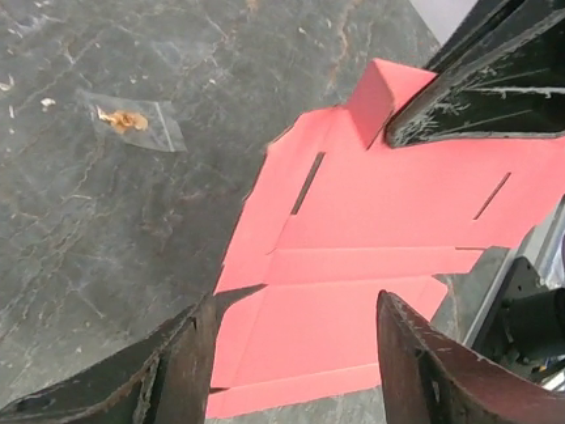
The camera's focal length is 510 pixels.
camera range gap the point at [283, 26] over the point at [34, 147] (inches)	7.2
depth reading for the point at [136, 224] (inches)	13.0
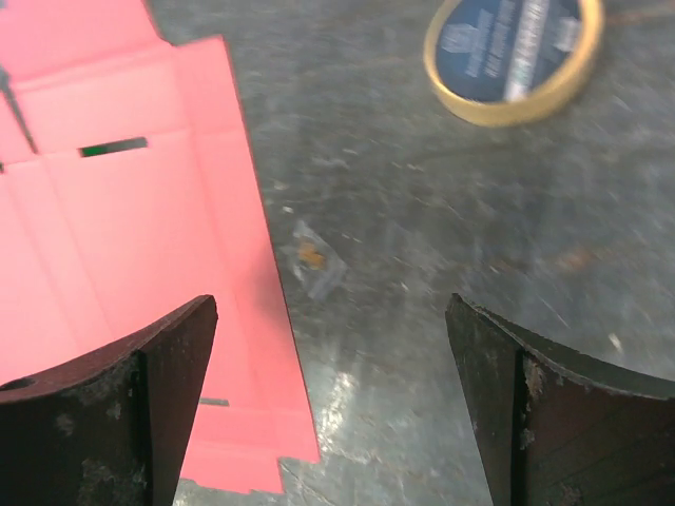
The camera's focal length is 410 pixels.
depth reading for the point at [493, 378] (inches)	4.2
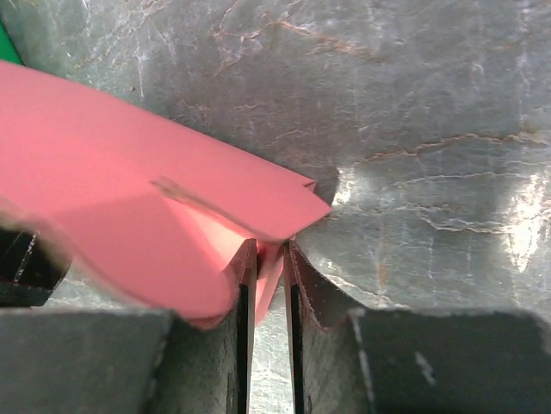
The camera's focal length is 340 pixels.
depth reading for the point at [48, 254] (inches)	6.7
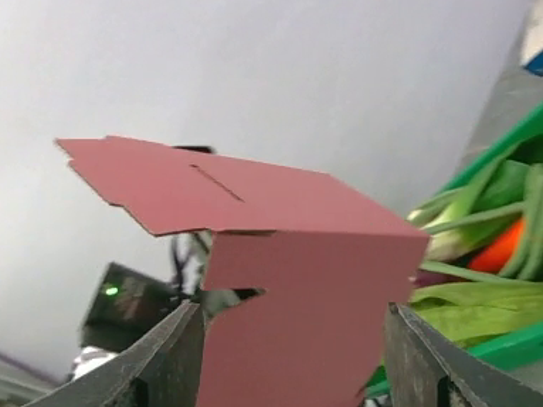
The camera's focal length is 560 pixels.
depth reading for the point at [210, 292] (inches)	8.3
